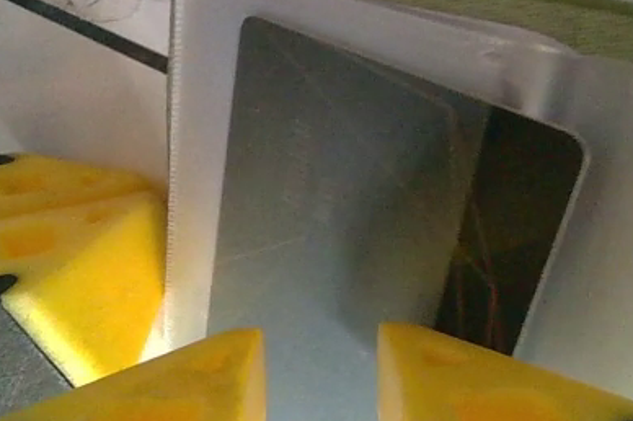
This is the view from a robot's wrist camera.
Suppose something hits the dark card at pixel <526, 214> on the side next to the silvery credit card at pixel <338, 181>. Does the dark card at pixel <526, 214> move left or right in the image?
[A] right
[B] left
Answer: [A] right
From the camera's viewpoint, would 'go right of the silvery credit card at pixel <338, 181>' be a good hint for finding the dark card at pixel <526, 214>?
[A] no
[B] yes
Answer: [B] yes
